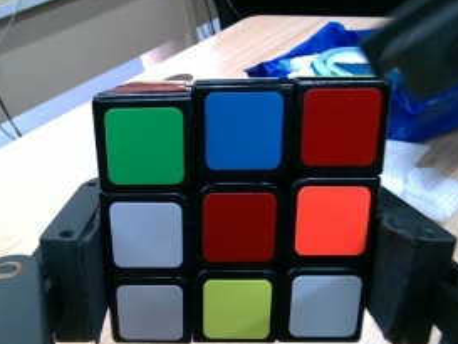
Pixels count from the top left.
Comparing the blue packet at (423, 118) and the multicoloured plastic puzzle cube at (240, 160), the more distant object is the blue packet.
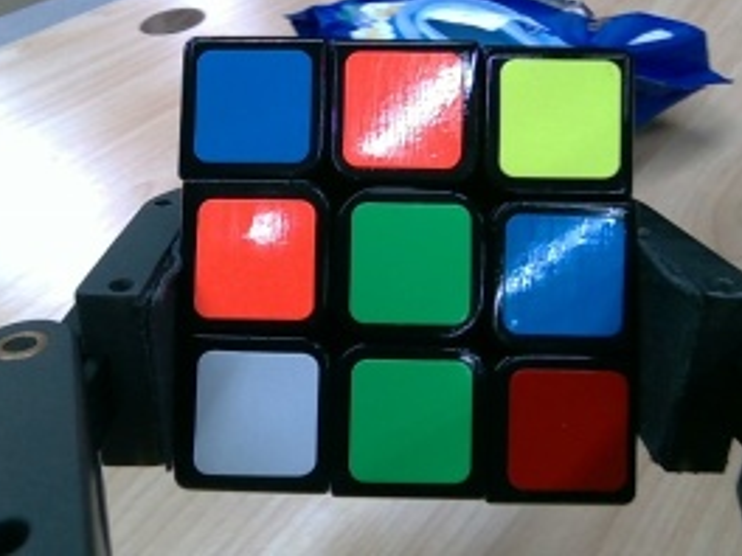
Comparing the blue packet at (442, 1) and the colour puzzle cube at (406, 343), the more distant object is the blue packet.
